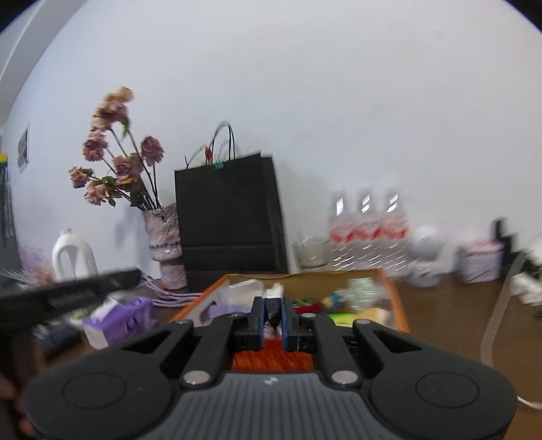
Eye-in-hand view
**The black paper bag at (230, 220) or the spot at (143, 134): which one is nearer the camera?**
I'd say the black paper bag at (230, 220).

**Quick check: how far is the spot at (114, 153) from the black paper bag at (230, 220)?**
About 60.3 cm, straight-line.

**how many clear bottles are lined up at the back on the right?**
there are three clear bottles.

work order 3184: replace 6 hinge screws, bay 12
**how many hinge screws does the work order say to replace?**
it says to replace 6 hinge screws.

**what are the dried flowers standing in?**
a pale vase

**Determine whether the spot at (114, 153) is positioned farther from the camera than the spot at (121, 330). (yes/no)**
Yes

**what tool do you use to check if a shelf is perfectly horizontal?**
a spirit level

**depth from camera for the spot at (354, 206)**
I'd say 55.6 cm.

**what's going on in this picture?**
a black gripper is pointed at a brown tabletop holding an open box of assorted items, a black bag-like object and some dried flowers, with a white wall behind.

